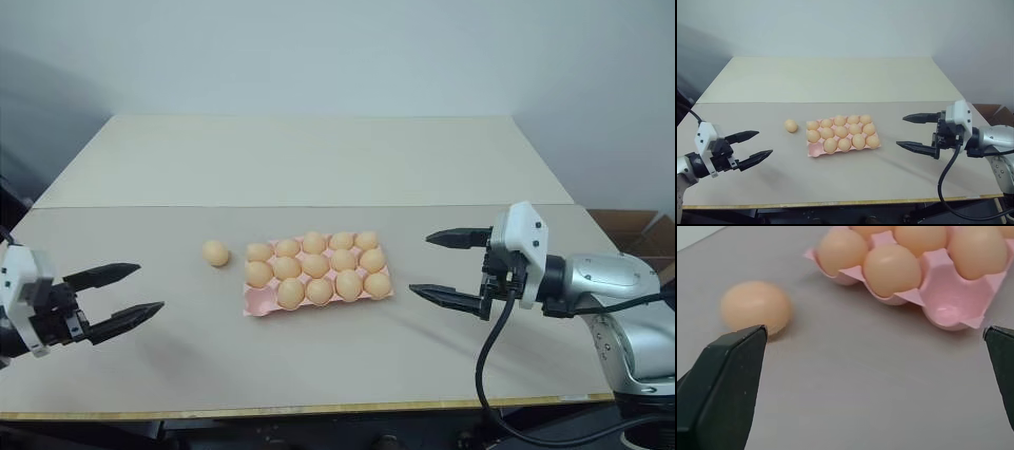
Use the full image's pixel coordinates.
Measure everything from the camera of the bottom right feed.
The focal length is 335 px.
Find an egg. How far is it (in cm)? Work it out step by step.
Location: (755, 305)
Edges: (720, 301), (792, 314)
Span in pixels = √((792 − 720)² + (314 − 301)²) = 73 px
True span ≈ 4.6 cm
Depth = focal length × true span / span in pixels = 335 × 4.6 / 73 = 21.1 cm
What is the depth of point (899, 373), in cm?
20.5
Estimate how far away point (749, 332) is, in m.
0.090
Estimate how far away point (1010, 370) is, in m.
0.090
